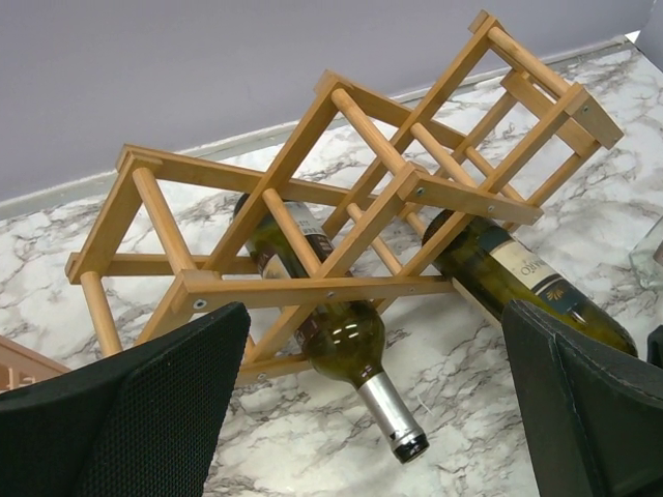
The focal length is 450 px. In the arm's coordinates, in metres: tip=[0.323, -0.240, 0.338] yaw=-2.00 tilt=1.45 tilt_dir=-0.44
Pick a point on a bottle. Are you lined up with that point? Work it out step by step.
Bottle: pixel (342, 331)
Spot straight below the gripper: (379, 463)
Offset right in the image ~ -0.031 m
Offset up in the image ~ 0.085 m
Image right, in the arm's axes = (cos(yaw), sin(yaw)) = (cos(-2.00), sin(-2.00)) = (-0.416, -0.909)
Image up, in the arm's axes = (-sin(yaw), cos(yaw)) = (0.909, -0.416)
Move = offset right * image right + offset up * image up = -0.031 * (-0.416, -0.909) + 0.085 * (0.909, -0.416) = (0.090, -0.007) m
Target = tip + move = (0.323, -0.240) + (0.090, -0.007) = (0.413, -0.247) m
Distance to move = sqrt(0.090**2 + (-0.007)**2) = 0.090 m
Lined up (within 0.02 m)? 0.090 >= 0.02, so no
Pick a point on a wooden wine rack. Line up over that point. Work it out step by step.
Wooden wine rack: pixel (571, 114)
Spot straight below the gripper: (379, 463)
Offset right in the image ~ 0.142 m
Offset up in the image ~ 0.204 m
Image right, in the arm's axes = (cos(yaw), sin(yaw)) = (cos(-2.00), sin(-2.00)) = (-0.416, -0.909)
Image up, in the arm's axes = (-sin(yaw), cos(yaw)) = (0.909, -0.416)
Move = offset right * image right + offset up * image up = 0.142 * (-0.416, -0.909) + 0.204 * (0.909, -0.416) = (0.126, -0.214) m
Target = tip + move = (0.323, -0.240) + (0.126, -0.214) = (0.449, -0.454) m
Distance to move = sqrt(0.126**2 + (-0.214)**2) = 0.248 m
Already lined up (within 0.02 m)? 0.248 >= 0.02, so no
